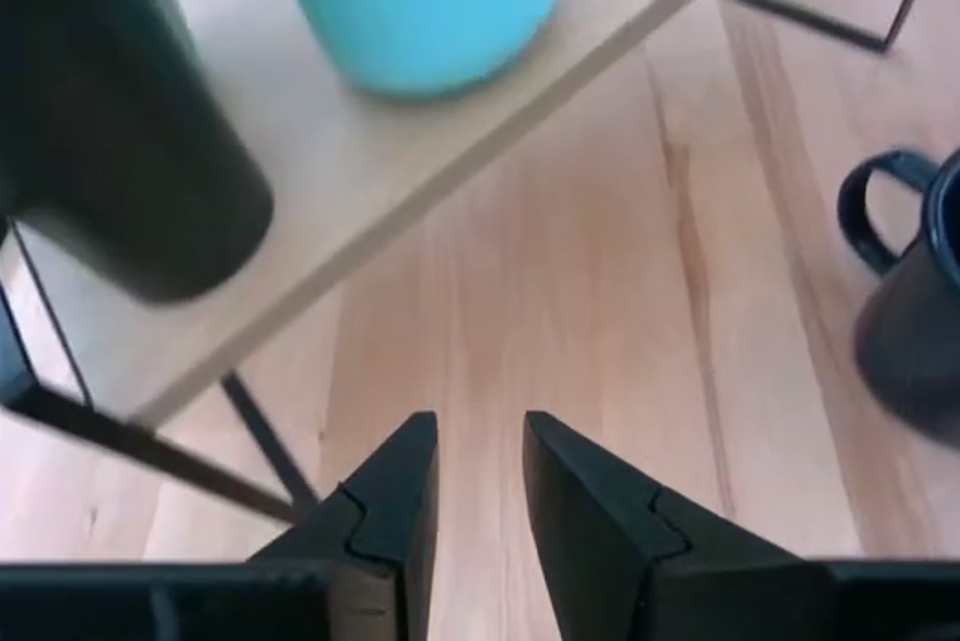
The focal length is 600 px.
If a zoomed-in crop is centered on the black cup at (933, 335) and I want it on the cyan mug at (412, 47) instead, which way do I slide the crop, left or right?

left

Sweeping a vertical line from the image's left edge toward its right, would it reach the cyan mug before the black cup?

yes

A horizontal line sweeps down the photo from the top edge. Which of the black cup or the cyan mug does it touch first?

the cyan mug

